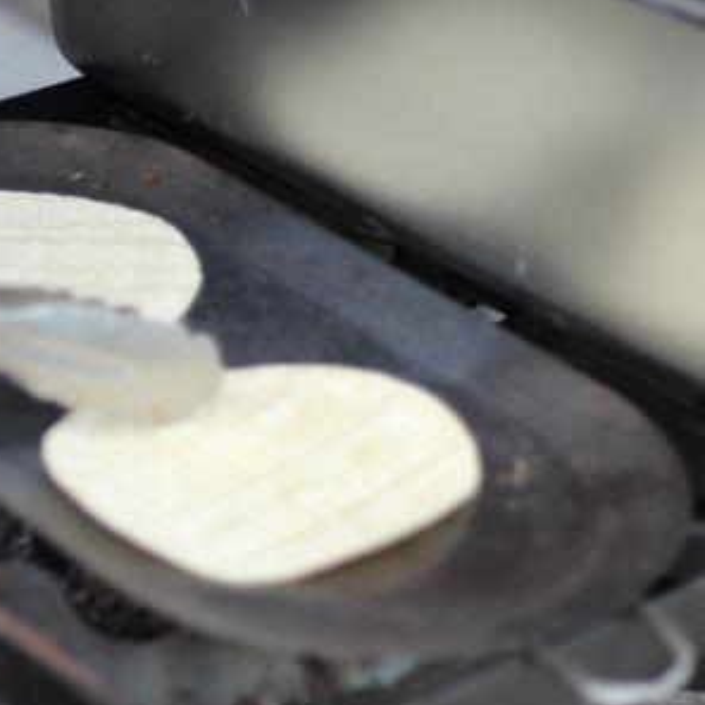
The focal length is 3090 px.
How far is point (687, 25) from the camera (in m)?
1.16
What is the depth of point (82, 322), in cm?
122.1
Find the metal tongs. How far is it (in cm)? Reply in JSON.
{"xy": [22, 327], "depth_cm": 120.8}
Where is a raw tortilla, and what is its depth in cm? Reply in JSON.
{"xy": [270, 470], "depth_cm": 121.5}
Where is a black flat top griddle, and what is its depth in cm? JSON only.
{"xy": [322, 308], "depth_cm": 131.4}
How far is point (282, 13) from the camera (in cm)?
134.5
